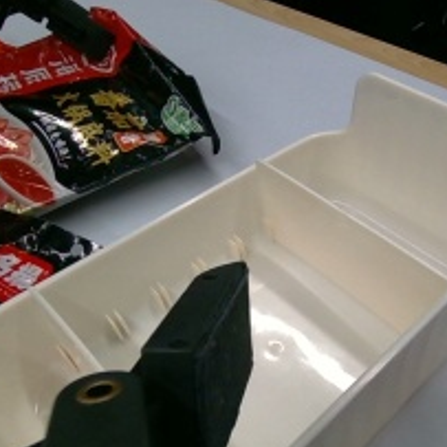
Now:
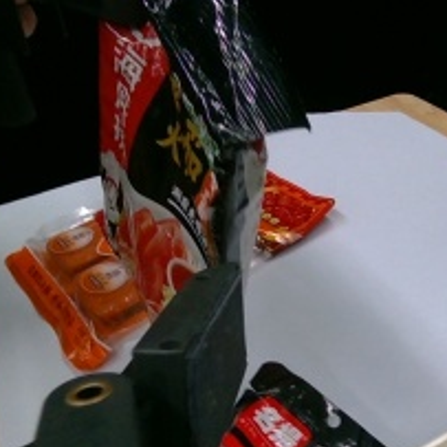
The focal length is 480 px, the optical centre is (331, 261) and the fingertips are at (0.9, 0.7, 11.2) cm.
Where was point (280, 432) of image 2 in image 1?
[18, 272]
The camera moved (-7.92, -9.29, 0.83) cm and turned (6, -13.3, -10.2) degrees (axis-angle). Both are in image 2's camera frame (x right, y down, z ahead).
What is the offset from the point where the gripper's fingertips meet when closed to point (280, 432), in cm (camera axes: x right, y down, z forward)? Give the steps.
In image 1: (18, 272)
Lens distortion: small
With the camera's turn undone = (18, 272) rotated by (-6, 13.3, 10.2) degrees = (156, 278)
Disparity in y = 278 - 432 = -154 px
Pixels from centre = 278 - 261 = 17 px
Depth = (focal length × move down - pixels from centre × move ahead) / disparity = (480 × (-9.29) - 17 × 0.83) / (-154) = (-4459.2 - 14.11) / (-154) = -4473.31 / (-154) = 29.0 cm
Right of the camera = (x - centre x) × depth / focal length = (280 - 331) × 29.0 / 480 = -3.1 cm
Down from the camera = (y - centre y) × depth / focal length = (432 - 261) × 29.0 / 480 = 10.3 cm
Offset = (right, down, depth) - fingertips = (-3.1, 10.3, 29.0) - (0.9, 0.7, 11.2) = (-4.0, 9.6, 17.8) cm
Would closing now pinch that exact spot? no
